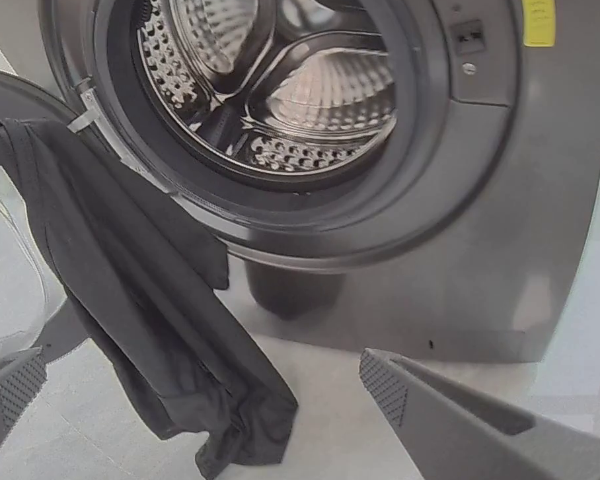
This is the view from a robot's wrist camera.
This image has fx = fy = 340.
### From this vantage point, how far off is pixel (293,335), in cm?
~60.8 centimetres

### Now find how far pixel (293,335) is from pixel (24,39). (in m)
~0.602 metres

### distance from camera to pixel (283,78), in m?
~0.558 metres

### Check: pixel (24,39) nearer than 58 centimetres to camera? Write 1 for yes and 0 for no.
1

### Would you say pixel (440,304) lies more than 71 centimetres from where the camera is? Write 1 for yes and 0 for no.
0

